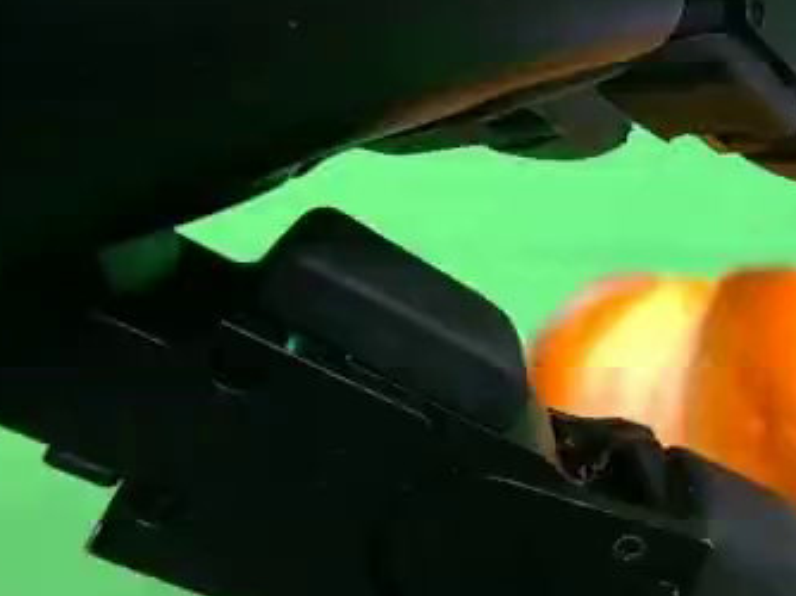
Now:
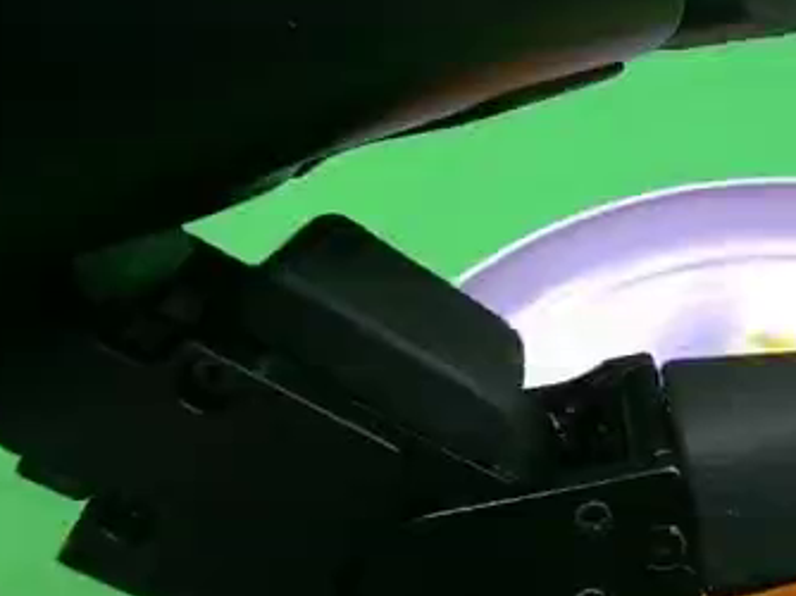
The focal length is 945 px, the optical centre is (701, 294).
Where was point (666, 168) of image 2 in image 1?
out of view
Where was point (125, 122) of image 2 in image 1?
on the gripper
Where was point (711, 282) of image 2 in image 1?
out of view
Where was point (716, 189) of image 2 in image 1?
out of view
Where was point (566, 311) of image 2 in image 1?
out of view
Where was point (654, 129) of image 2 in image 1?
out of view
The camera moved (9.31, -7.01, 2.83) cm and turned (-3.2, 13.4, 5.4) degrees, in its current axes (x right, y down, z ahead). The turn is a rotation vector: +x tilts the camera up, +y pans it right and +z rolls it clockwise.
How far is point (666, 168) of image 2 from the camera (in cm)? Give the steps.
Same point in image 1: out of view, so can't triangulate
Depth ≈ 36.9 cm
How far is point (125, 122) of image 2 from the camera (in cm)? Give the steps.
Same point in image 1: it moves with the camera, so can't triangulate
Depth ≈ 5.8 cm
